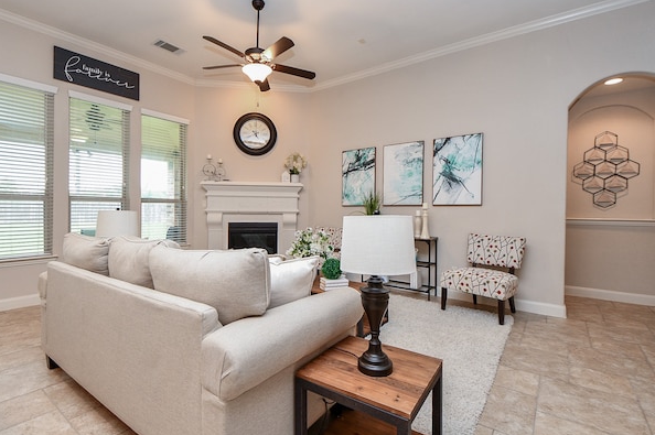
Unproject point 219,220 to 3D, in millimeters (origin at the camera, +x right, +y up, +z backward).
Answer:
(-1711, -50, -4987)

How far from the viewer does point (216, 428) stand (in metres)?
1.07

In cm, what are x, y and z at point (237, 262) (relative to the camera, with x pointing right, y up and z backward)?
(-35, -18, -123)

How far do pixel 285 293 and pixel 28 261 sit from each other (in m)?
3.78

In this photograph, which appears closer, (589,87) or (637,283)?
(589,87)

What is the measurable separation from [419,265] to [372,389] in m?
3.13

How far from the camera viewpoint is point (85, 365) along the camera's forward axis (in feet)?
5.65

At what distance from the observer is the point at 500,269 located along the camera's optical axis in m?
3.70

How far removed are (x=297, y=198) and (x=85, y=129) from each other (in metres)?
2.96

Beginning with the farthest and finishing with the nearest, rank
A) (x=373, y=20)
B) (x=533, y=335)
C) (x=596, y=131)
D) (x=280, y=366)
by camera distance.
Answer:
(x=596, y=131) → (x=373, y=20) → (x=533, y=335) → (x=280, y=366)

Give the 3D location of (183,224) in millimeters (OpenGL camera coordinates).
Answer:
(-2281, -102, -4970)

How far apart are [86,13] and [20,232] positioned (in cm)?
252

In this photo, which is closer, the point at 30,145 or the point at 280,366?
the point at 280,366

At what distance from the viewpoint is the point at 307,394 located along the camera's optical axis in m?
1.34

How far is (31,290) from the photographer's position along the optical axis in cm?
358

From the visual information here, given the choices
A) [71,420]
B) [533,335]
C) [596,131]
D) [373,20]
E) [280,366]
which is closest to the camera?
[280,366]

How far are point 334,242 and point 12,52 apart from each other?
170 inches

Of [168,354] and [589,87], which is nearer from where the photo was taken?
[168,354]

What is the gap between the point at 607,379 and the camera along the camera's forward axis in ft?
6.87

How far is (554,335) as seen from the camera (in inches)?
112

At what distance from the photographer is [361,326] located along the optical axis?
2.54 meters

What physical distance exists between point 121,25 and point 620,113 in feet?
20.5

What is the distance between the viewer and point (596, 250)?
414cm
